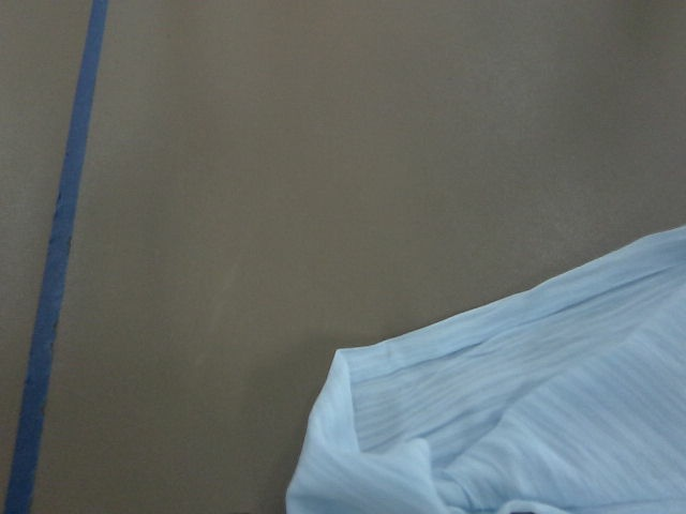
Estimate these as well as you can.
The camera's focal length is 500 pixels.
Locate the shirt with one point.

x=536, y=407

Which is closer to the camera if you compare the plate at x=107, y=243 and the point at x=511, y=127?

I don't see any plate in this image.

